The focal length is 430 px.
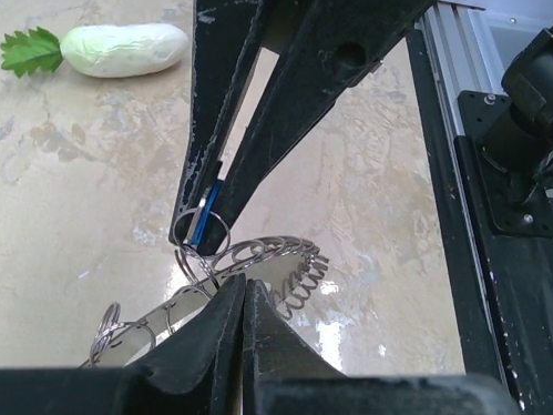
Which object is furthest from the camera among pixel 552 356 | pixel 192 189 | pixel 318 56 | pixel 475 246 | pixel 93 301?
pixel 475 246

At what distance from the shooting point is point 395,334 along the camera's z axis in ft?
1.199

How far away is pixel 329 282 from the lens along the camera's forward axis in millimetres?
383

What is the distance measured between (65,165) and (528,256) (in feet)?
1.494

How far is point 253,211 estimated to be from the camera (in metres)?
0.410

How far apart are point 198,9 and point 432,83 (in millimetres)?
519

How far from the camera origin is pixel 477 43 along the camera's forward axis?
606 mm

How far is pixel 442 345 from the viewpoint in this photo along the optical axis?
36.7 cm

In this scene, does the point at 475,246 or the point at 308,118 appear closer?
the point at 308,118

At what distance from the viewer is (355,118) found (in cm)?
49.8

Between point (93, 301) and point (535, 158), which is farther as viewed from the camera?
point (535, 158)

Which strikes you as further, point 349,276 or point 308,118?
point 349,276

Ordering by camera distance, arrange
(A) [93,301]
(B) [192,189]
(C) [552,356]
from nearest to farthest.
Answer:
1. (B) [192,189]
2. (A) [93,301]
3. (C) [552,356]

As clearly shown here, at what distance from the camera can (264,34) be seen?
10.8 cm

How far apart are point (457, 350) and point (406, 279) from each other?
7.2cm

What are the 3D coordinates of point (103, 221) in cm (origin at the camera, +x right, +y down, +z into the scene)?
(-15.4, 1.2, 38.1)

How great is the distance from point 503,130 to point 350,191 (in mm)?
173

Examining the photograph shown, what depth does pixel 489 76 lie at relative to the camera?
22.47 inches

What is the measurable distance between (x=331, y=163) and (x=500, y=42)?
1.174 feet

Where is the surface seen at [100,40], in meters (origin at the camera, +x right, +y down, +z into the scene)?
(-0.178, -0.168, 0.433)

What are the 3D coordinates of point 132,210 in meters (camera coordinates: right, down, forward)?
(-0.131, 0.003, 0.391)

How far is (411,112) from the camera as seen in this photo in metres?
0.517

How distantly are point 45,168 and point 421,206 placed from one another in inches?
14.54
